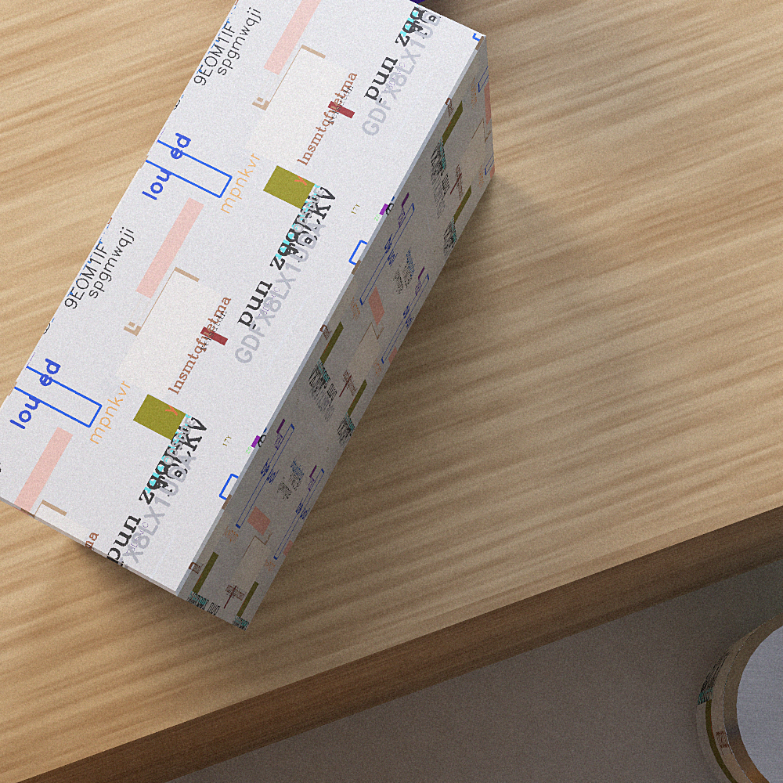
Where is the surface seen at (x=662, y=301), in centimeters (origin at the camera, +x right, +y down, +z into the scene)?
(8.0, -2.6, 51.8)

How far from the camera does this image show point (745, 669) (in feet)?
1.953

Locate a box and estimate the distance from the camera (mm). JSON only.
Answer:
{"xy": [251, 292], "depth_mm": 423}

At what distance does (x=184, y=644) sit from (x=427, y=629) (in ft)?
0.232

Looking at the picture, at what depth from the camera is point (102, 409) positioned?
41.9cm

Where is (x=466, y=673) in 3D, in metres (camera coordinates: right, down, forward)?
(0.030, 0.115, 0.711)

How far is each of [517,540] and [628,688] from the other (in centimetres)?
22.1

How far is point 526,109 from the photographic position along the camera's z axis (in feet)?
1.753

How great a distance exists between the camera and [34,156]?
0.544m

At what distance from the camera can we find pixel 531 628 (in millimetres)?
609

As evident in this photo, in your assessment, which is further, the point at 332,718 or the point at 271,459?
the point at 332,718

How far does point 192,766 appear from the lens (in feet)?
2.233

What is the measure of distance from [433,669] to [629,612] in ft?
0.354

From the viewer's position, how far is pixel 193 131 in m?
0.433

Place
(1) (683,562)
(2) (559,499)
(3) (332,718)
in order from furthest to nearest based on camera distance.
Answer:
(3) (332,718), (1) (683,562), (2) (559,499)

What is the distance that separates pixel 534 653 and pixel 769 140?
0.869 ft

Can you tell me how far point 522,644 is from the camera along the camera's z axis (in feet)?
2.191

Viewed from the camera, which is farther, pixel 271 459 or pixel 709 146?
pixel 709 146
